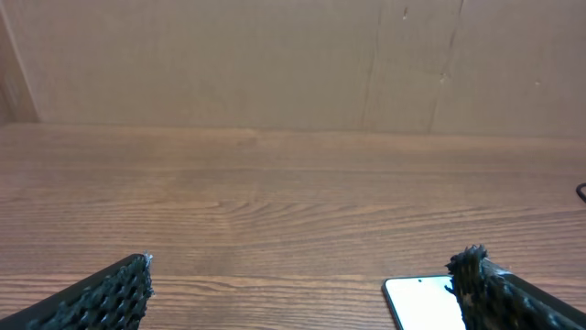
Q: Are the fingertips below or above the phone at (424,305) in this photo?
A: Above
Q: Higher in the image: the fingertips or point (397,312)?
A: The fingertips
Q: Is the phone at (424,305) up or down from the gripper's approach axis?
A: Down
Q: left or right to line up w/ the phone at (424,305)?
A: right
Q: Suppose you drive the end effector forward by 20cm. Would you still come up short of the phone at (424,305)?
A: Nope
